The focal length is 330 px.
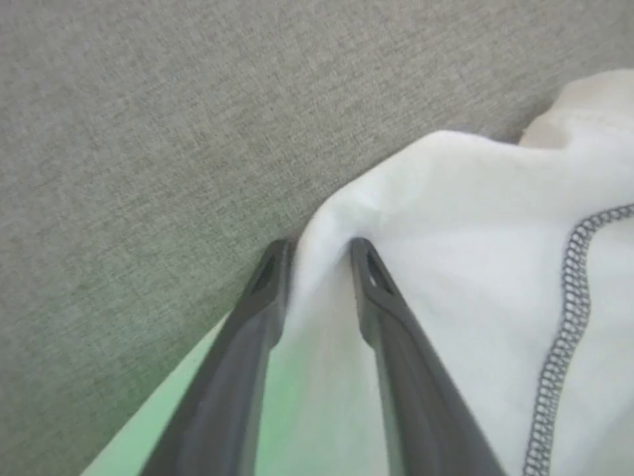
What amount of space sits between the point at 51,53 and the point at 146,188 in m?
0.05

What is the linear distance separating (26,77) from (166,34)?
41 millimetres

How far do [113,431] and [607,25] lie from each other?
0.625ft

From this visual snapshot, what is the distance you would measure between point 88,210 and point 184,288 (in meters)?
0.03

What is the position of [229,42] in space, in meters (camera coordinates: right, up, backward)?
(-0.024, 0.053, -0.085)

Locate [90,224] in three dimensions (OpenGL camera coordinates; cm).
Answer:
(-6.1, 0.4, -8.4)

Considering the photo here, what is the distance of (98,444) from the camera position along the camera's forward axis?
0.285 feet

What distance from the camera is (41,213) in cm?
8.3

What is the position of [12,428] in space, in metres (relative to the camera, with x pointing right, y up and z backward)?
(-0.085, -0.053, -0.085)

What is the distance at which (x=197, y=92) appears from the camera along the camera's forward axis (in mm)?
85

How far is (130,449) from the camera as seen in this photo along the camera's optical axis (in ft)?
0.28

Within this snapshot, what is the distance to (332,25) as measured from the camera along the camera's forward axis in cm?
8.7

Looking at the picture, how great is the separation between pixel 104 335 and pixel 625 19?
18.2 centimetres

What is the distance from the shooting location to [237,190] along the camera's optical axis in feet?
0.28

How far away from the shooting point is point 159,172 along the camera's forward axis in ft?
0.28

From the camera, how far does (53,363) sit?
0.09 metres

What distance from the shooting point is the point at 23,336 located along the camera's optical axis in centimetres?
8.4
